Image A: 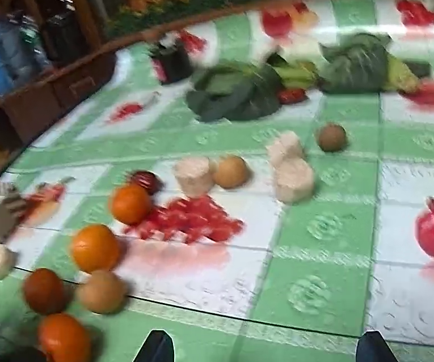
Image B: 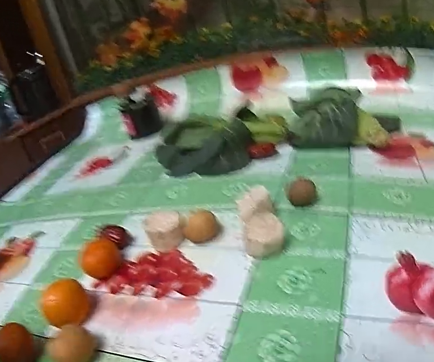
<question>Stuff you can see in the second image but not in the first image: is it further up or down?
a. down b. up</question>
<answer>b. up</answer>
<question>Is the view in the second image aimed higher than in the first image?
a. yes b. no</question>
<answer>a. yes</answer>
